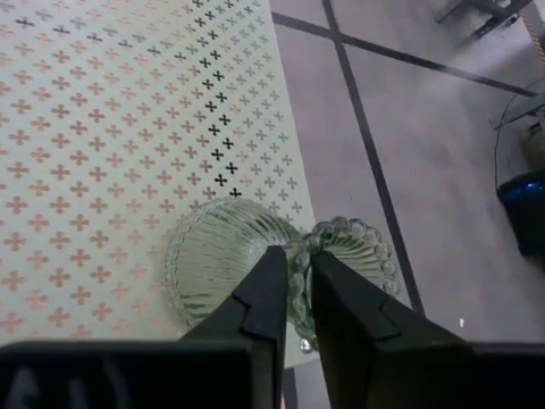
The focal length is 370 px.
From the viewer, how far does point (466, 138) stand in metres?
2.436

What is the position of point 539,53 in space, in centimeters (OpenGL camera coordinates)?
(275.8, 155.3, -380.8)

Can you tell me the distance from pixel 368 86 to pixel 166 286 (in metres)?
2.104

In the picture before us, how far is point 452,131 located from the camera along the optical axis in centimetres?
238.3

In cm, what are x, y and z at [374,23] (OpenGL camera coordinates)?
(64.5, 115.2, -233.9)

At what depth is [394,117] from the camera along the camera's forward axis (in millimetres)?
2097

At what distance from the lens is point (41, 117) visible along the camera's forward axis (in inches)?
6.52

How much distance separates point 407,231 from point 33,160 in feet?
6.027

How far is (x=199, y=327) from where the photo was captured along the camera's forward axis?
0.206ft

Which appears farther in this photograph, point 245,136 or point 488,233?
point 488,233

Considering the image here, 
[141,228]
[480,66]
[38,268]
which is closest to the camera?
[38,268]

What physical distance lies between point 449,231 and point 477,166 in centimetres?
67.0

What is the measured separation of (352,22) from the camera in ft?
7.265

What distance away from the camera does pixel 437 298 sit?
5.824 feet

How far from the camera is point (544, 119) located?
2.672 metres

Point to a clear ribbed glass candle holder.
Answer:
(246,267)

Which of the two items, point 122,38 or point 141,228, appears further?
point 122,38

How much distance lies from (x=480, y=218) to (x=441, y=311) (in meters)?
0.767

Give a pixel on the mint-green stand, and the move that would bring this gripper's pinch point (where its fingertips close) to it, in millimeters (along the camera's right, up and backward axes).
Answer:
[76,136], offset (-101, 50, -61)
